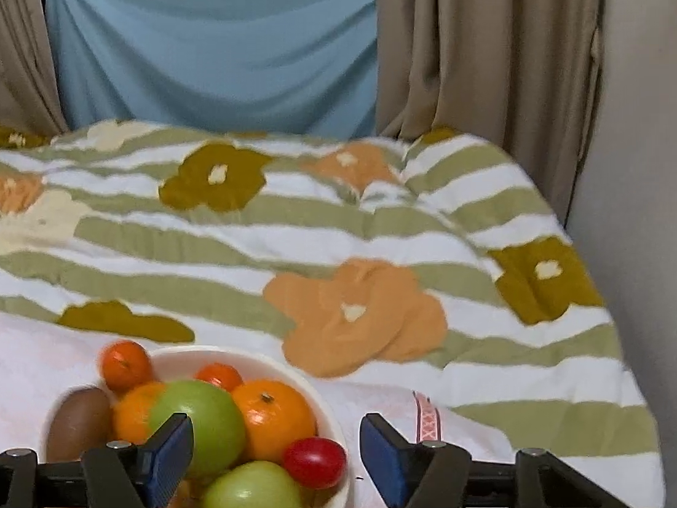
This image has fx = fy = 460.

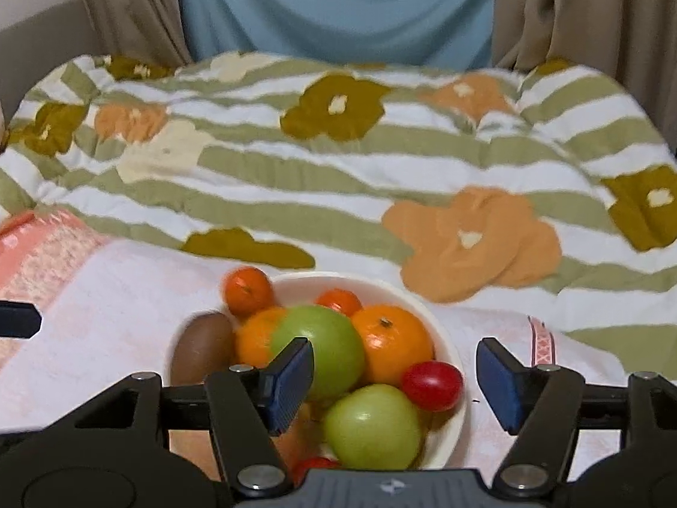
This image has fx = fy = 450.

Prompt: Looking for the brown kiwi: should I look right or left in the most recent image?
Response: left

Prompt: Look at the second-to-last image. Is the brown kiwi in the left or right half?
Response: left

